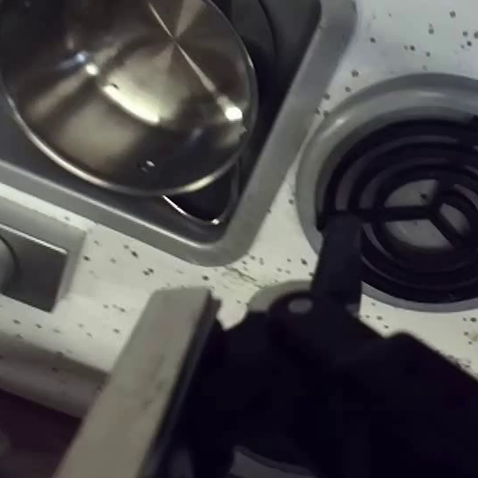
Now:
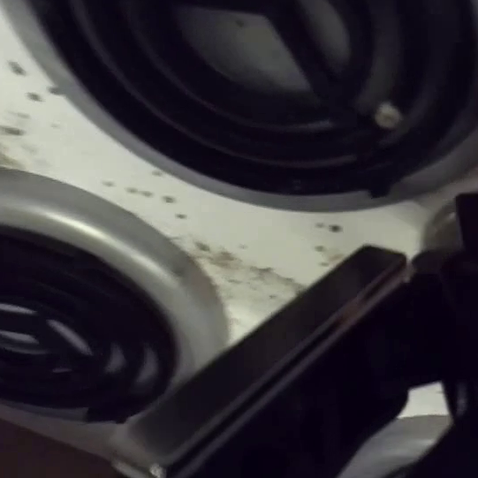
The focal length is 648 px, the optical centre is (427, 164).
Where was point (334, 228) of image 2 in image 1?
[472, 319]
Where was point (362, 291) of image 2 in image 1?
on the gripper
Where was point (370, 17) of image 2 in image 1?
out of view
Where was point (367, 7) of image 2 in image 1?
[475, 206]
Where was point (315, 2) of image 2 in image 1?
[451, 207]
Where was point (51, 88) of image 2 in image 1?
hidden
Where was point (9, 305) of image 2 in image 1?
hidden
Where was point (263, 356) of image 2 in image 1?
on the gripper
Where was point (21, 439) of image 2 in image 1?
out of view
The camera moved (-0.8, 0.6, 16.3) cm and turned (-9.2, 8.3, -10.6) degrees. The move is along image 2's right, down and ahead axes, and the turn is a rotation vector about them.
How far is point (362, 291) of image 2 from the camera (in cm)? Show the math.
Match in image 1: it moves with the camera, so can't triangulate
Estimated depth ≈ 11.5 cm
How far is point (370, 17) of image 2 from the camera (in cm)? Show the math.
Match in image 1: out of view, so can't triangulate
Estimated depth ≈ 15.0 cm
